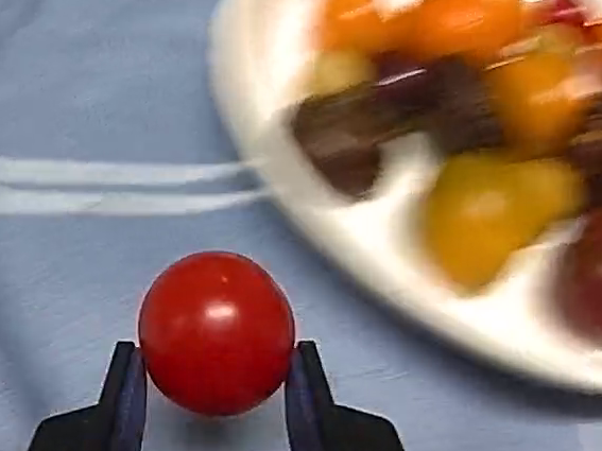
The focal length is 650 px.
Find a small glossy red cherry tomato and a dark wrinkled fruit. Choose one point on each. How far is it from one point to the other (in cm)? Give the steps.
Small glossy red cherry tomato: pixel (217, 331), depth ≈ 10.7 cm
Dark wrinkled fruit: pixel (334, 131), depth ≈ 19.3 cm
Offset across the image ≈ 5.6 cm
Depth offset = 19.3 - 10.7 = 8.6 cm
Total distance = sqrt(offset across the image^2 + depth offset^2) = sqrt(5.6^2 + 8.6^2) = 10.3 cm
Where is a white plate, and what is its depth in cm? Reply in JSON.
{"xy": [258, 34], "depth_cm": 23.6}
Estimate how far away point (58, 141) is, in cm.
22.6
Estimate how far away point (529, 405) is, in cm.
17.5
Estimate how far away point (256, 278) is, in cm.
11.5
